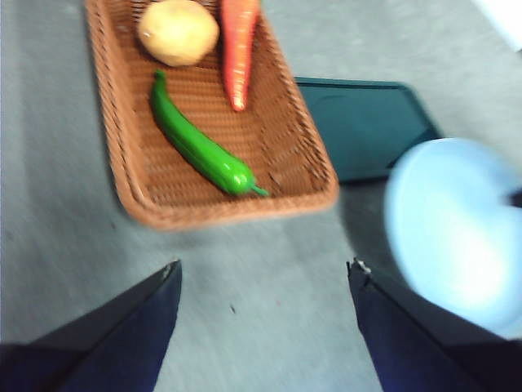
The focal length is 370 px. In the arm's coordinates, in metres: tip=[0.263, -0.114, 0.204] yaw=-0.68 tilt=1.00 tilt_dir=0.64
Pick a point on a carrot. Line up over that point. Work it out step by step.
Carrot: at (237, 49)
Where the gripper would land: (175, 366)
Offset right in the image ≈ 0.015 m
Offset up in the image ≈ 0.313 m
Image right, in the arm's axes = (cos(yaw), sin(yaw)) = (cos(-0.68), sin(-0.68)) = (0.778, -0.629)
Image up, in the arm's axes = (-sin(yaw), cos(yaw)) = (0.629, 0.778)
Move = offset right × image right + offset up × image up = 0.015 × (0.778, -0.629) + 0.313 × (0.629, 0.778) = (0.209, 0.234) m
Goal = tip + move = (0.263, -0.114) + (0.209, 0.234) = (0.472, 0.120) m
Distance to move = √(0.209² + 0.234²) = 0.314 m
Lined up already (within 0.02 m)? 0.314 ≥ 0.02, so no
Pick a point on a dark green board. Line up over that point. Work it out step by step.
Dark green board: at (363, 122)
Where the gripper would land: (175, 366)
Offset right in the image ≈ 0.209 m
Offset up in the image ≈ 0.317 m
Image right, in the arm's axes = (cos(yaw), sin(yaw)) = (cos(-0.68), sin(-0.68)) = (0.778, -0.629)
Image up, in the arm's axes = (-sin(yaw), cos(yaw)) = (0.629, 0.778)
Move = offset right × image right + offset up × image up = 0.209 × (0.778, -0.629) + 0.317 × (0.629, 0.778) = (0.362, 0.115) m
Goal = tip + move = (0.263, -0.114) + (0.362, 0.115) = (0.625, 0.001) m
Distance to move = √(0.362² + 0.115²) = 0.380 m
Lined up already (within 0.02 m)? 0.380 ≥ 0.02, so no
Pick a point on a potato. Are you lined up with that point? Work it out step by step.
Potato: at (178, 30)
Where the gripper would land: (175, 366)
Offset right in the image ≈ -0.049 m
Offset up in the image ≈ 0.292 m
Image right, in the arm's axes = (cos(yaw), sin(yaw)) = (cos(-0.68), sin(-0.68)) = (0.778, -0.629)
Image up, in the arm's axes = (-sin(yaw), cos(yaw)) = (0.629, 0.778)
Move = offset right × image right + offset up × image up = -0.049 × (0.778, -0.629) + 0.292 × (0.629, 0.778) = (0.146, 0.258) m
Goal = tip + move = (0.263, -0.114) + (0.146, 0.258) = (0.409, 0.144) m
Distance to move = √(0.146² + 0.258²) = 0.296 m
Lined up (within 0.02 m)? 0.296 ≥ 0.02, so no
